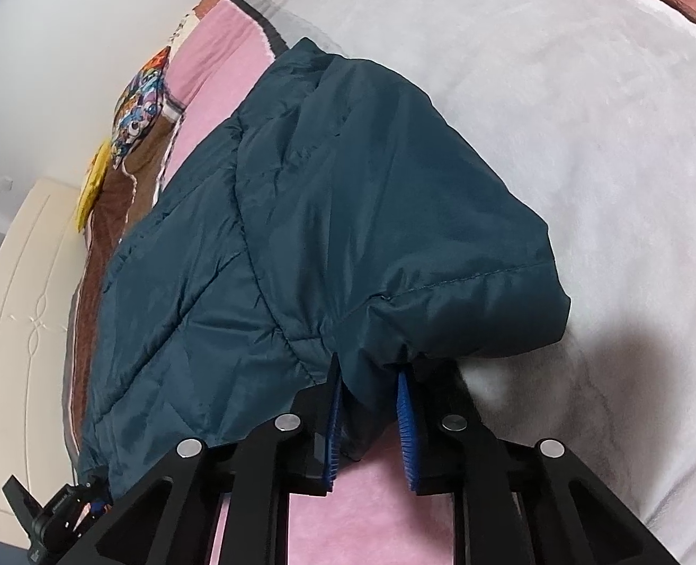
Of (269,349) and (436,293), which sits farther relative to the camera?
(269,349)

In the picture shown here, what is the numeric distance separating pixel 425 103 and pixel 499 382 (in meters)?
0.12

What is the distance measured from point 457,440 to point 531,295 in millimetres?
46

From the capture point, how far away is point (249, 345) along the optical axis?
141 millimetres

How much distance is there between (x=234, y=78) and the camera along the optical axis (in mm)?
517

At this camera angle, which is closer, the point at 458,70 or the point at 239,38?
the point at 458,70

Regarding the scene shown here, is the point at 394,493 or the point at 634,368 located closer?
the point at 634,368

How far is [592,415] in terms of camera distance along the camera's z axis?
3.46 inches

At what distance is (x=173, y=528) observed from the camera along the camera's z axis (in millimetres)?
39

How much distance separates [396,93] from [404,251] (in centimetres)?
8.4

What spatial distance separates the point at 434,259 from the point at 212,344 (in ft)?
0.38

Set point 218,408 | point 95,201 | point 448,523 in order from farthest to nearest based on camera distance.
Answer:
point 95,201 > point 218,408 > point 448,523

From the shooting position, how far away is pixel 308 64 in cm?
21.8

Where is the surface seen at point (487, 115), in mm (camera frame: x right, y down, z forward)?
(80, -100, 160)

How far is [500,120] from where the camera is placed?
15.3 centimetres

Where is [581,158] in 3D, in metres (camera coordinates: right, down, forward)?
(0.112, -0.061, 0.119)

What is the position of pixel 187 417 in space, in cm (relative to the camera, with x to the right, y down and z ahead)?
(-8.7, 7.1, 14.7)

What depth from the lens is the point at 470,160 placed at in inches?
4.22

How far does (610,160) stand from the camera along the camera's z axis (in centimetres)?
10.8

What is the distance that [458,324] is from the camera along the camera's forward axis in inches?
3.23

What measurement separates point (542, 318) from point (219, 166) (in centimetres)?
21.0

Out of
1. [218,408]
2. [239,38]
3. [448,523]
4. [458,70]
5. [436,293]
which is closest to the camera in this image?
[436,293]

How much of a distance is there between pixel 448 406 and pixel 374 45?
0.32m
